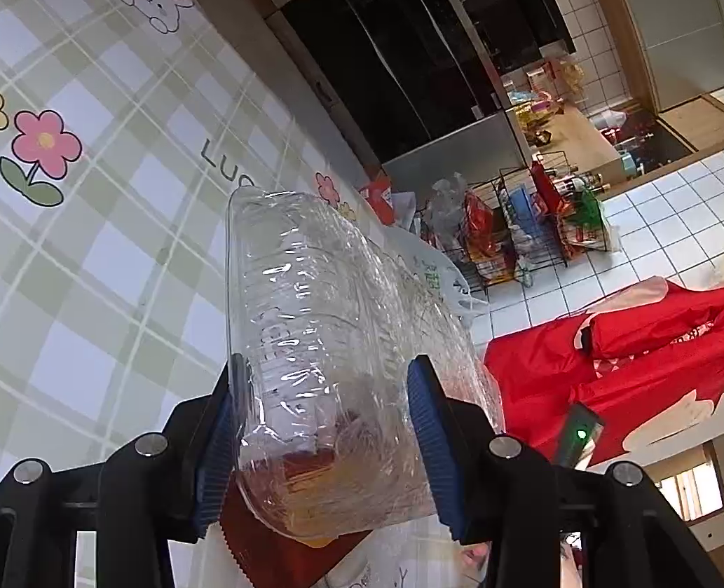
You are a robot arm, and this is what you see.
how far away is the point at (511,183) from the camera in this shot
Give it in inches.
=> Estimated at 67 in.
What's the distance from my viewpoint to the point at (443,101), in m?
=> I'd say 1.83 m.
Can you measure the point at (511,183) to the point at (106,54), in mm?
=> approx 1724 mm
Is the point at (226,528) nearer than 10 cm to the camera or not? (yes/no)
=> no
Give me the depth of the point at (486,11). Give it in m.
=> 1.83 m, roughly.
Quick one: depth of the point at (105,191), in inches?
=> 7 in.
